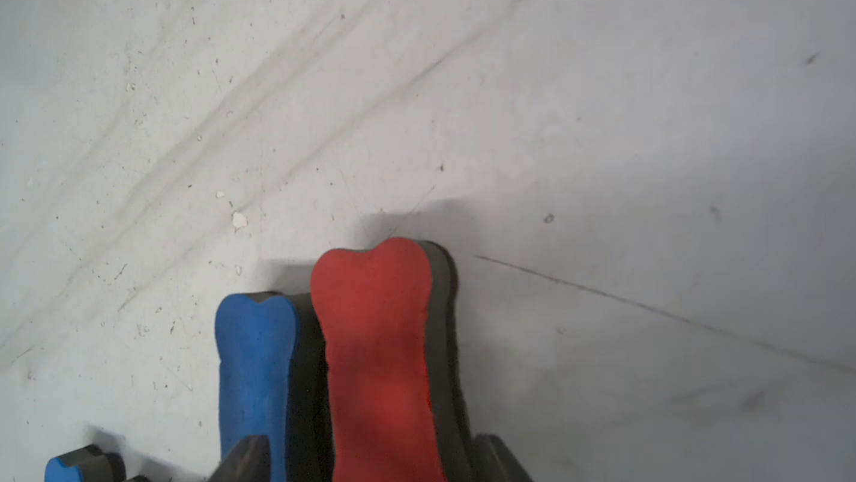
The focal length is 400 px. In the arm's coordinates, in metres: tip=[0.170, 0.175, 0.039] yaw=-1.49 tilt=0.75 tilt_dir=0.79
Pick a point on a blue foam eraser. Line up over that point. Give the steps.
Blue foam eraser: at (253, 378)
Where the gripper would land: (389, 444)
Gap right in the picture ≈ -0.050 m
Gap up in the picture ≈ 0.008 m
Picture right, in the arm's axes = (cos(yaw), sin(yaw)) = (cos(-1.49), sin(-1.49)) = (0.081, -0.997)
Picture up, in the arm's axes = (-sin(yaw), cos(yaw)) = (0.997, 0.081)
Move = gap right × picture right + gap up × picture up = -0.050 × (0.081, -0.997) + 0.008 × (0.997, 0.081) = (0.004, 0.050) m
Goal = tip + move = (0.170, 0.175) + (0.004, 0.050) = (0.174, 0.225) m
Distance to move = √(0.004² + 0.050²) = 0.050 m
Lined up before moving (within 0.02 m)? 0.050 ≥ 0.02, so no
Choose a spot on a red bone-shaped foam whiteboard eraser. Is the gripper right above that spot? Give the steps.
Red bone-shaped foam whiteboard eraser: at (382, 378)
Where the gripper would land: (389, 444)
Gap right in the picture ≈ -0.002 m
Gap up in the picture ≈ 0.015 m
Picture right, in the arm's axes = (cos(yaw), sin(yaw)) = (cos(-1.49), sin(-1.49)) = (0.081, -0.997)
Picture up, in the arm's axes = (-sin(yaw), cos(yaw)) = (0.997, 0.081)
Move = gap right × picture right + gap up × picture up = -0.002 × (0.081, -0.997) + 0.015 × (0.997, 0.081) = (0.015, 0.003) m
Goal = tip + move = (0.170, 0.175) + (0.015, 0.003) = (0.185, 0.178) m
Distance to move = √(0.015² + 0.003²) = 0.015 m
Lined up (within 0.02 m)? 0.015 < 0.02, so yes
